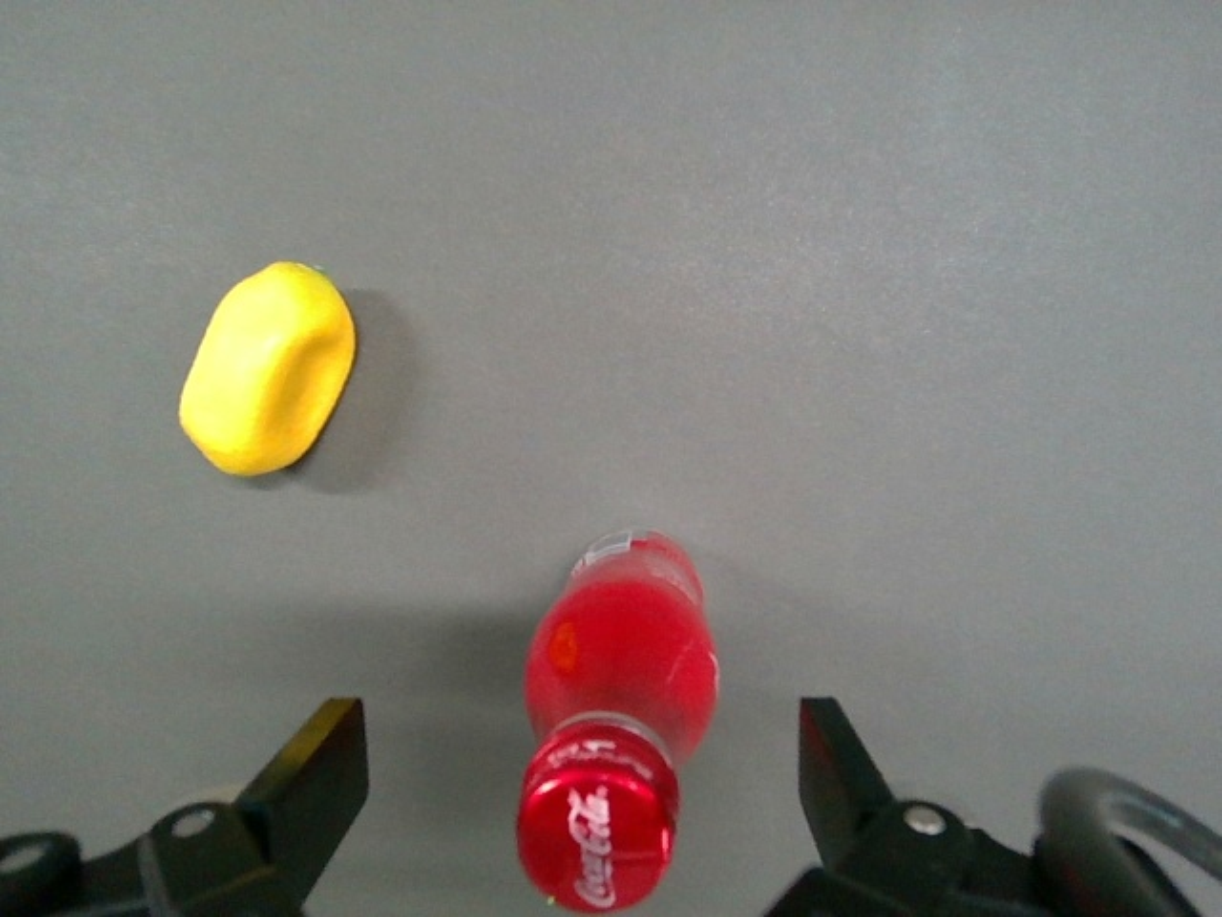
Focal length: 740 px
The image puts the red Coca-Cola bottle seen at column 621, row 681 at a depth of 14.6 cm.
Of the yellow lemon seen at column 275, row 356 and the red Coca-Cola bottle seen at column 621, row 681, the yellow lemon is less tall.
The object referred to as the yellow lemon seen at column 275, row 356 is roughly 7.8 cm long.
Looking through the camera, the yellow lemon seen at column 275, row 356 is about 25.3 cm away.
